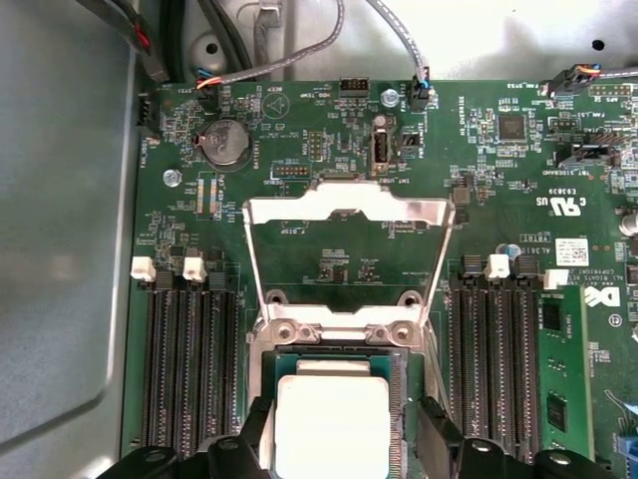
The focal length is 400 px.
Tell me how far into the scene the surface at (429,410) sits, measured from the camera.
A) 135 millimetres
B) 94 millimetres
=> A
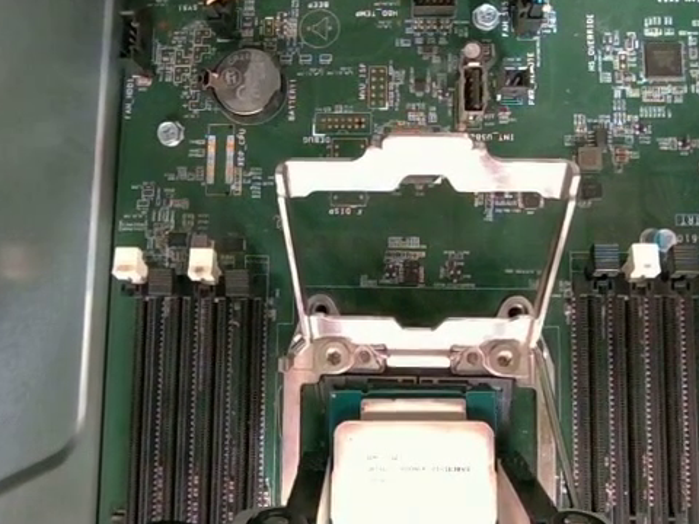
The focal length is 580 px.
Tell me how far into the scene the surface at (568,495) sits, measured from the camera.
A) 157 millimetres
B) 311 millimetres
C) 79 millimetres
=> A
